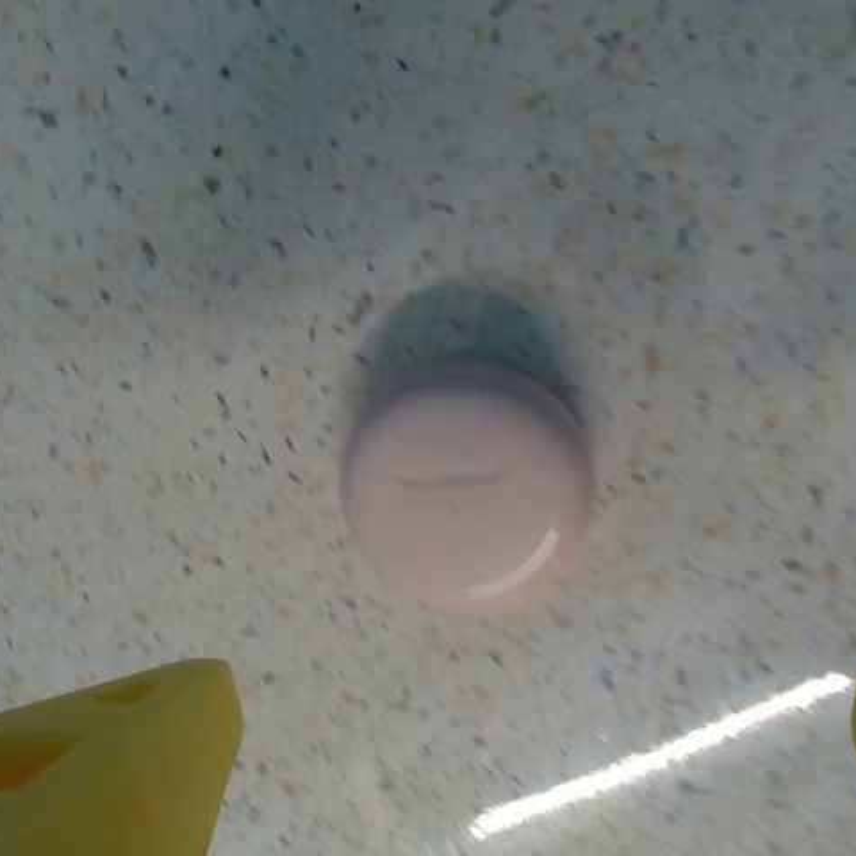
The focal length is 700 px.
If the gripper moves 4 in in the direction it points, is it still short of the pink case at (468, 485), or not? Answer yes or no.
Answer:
no
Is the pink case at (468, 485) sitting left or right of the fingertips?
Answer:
left
